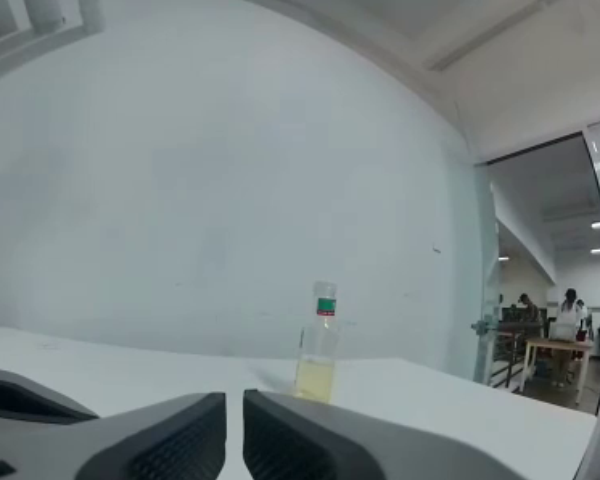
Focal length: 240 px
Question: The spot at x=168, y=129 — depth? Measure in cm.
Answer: 67.1 cm

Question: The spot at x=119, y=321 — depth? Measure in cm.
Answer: 51.6 cm

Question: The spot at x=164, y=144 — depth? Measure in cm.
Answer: 66.0 cm

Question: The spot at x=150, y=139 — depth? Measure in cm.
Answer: 63.7 cm

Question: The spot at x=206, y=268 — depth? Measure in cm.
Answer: 67.2 cm

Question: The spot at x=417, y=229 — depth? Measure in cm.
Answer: 123.1 cm

